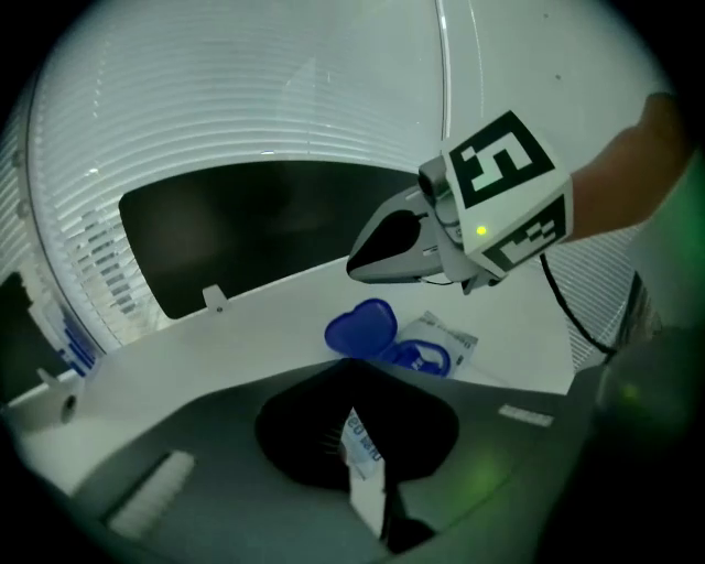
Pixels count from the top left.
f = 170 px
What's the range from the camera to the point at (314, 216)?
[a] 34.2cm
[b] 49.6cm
a
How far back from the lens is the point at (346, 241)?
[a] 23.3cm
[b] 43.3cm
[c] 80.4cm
b
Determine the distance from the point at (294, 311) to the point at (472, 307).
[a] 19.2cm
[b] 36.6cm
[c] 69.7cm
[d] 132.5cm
b
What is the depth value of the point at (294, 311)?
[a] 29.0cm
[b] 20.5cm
a
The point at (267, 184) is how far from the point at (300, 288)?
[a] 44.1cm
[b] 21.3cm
b
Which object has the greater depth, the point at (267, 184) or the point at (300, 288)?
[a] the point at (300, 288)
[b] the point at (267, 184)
a
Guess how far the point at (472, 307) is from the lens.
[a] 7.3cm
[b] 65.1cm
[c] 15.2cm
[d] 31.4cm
d
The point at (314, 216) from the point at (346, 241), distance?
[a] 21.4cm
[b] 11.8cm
b
